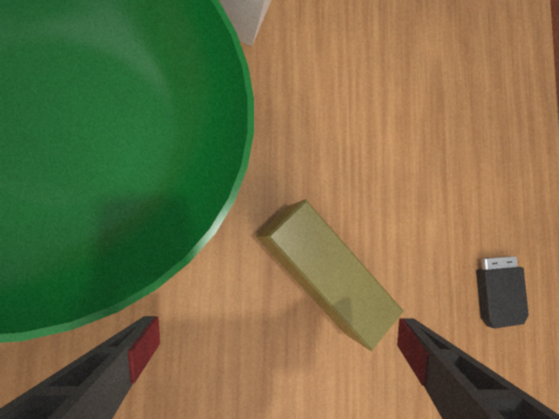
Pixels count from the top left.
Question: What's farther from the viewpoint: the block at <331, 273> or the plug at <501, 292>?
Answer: The plug.

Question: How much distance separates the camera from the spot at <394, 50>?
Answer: 21.5 cm.

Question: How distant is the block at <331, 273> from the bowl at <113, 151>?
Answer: 12.9 cm.

